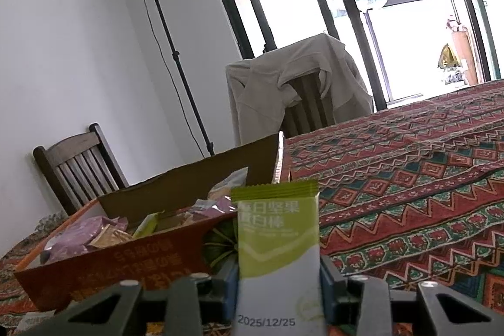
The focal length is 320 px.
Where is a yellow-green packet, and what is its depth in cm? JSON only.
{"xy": [279, 314], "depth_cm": 10.0}
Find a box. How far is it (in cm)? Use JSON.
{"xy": [154, 260], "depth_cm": 24.4}
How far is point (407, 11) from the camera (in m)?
3.090
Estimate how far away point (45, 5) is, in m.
0.917
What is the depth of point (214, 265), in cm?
24.4
